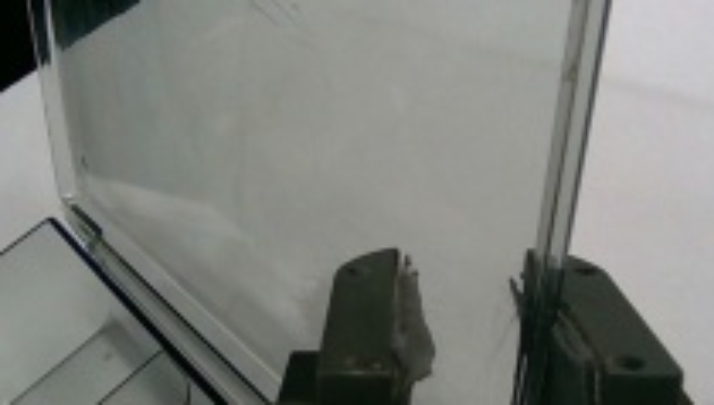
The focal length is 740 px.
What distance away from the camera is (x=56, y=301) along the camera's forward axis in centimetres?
23.6

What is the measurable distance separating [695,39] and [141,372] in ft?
0.718

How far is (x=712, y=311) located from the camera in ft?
0.585

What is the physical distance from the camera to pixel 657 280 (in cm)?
19.1

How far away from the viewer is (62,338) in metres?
0.243

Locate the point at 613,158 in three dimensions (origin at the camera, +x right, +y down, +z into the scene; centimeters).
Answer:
(8.1, -1.4, 23.0)

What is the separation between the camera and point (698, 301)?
0.182 meters

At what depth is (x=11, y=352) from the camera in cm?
23.4

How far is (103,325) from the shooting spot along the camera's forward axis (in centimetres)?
25.0

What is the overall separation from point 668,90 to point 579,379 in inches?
7.68

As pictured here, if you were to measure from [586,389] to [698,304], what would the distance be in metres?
0.123

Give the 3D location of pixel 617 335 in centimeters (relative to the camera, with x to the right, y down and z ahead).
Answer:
(2.9, 1.5, 8.0)

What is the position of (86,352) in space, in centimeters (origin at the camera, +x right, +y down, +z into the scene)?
(-8.9, 5.0, 24.6)

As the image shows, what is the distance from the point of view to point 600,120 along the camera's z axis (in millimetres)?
246

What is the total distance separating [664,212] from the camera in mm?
207
